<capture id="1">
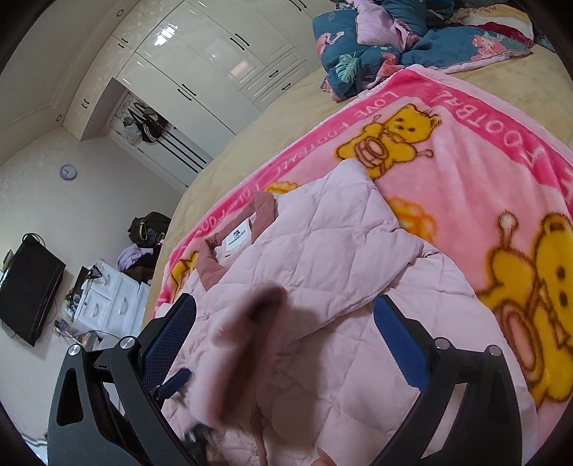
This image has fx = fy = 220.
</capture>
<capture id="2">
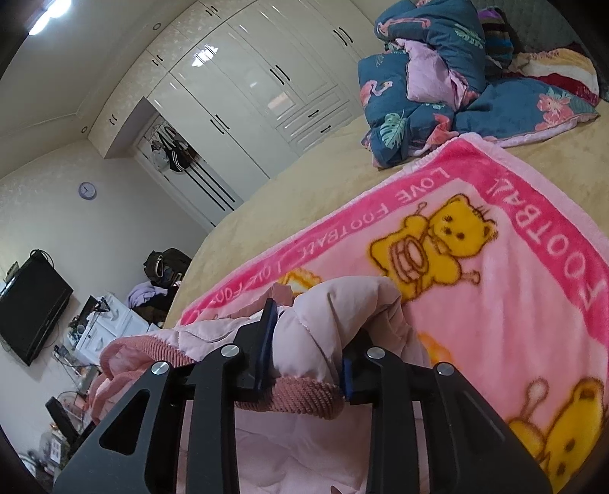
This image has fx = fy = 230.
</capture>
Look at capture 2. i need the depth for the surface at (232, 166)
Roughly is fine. 2.33 metres
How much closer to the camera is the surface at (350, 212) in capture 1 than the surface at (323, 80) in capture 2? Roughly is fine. 1.64 metres
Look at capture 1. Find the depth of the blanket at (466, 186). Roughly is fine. 0.19 metres
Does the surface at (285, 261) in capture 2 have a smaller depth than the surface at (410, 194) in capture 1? no
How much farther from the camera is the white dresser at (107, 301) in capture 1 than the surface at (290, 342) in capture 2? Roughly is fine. 1.06 metres
